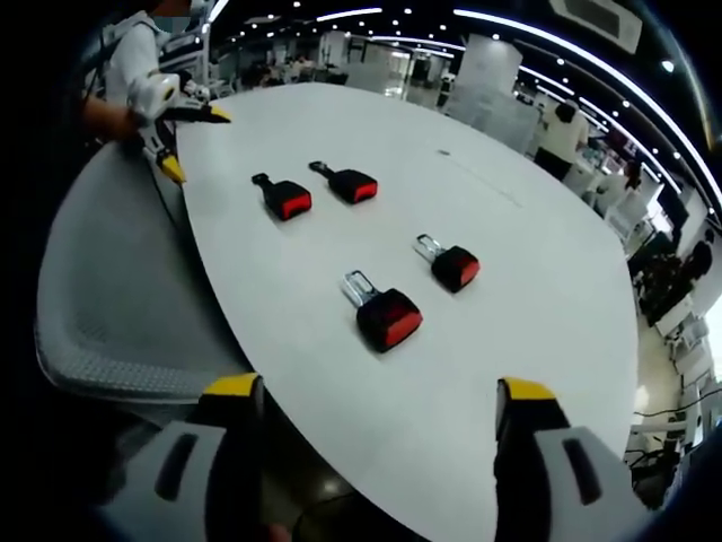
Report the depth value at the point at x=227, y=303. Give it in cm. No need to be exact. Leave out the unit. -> 22
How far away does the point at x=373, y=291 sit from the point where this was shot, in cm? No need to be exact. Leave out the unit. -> 25
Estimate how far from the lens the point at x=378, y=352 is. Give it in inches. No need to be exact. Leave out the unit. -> 9
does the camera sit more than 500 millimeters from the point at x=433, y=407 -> no
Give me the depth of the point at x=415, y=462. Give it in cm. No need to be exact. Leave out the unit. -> 16
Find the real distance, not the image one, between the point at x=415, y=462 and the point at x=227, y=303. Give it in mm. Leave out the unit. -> 239
